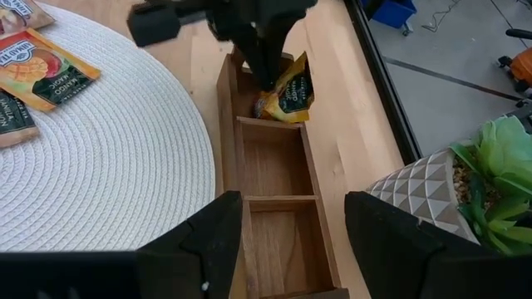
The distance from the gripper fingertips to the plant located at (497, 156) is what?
18.4 cm
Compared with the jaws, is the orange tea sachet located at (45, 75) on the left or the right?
Left
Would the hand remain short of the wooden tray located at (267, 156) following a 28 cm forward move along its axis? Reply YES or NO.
NO
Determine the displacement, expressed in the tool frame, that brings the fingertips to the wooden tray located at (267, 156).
Left: 1.2 cm, down: 5.2 cm and forward: 17.5 cm
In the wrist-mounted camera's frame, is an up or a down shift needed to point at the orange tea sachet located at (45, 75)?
Up
